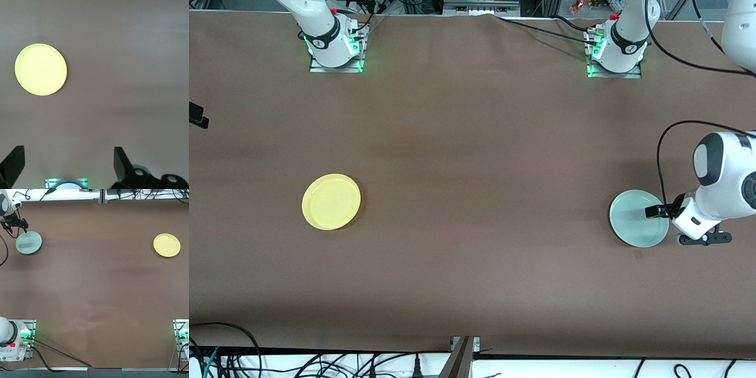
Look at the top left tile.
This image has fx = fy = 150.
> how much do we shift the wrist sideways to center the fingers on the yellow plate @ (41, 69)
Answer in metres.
left: 0.131 m
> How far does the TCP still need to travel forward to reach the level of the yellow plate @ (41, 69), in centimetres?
41.1 cm
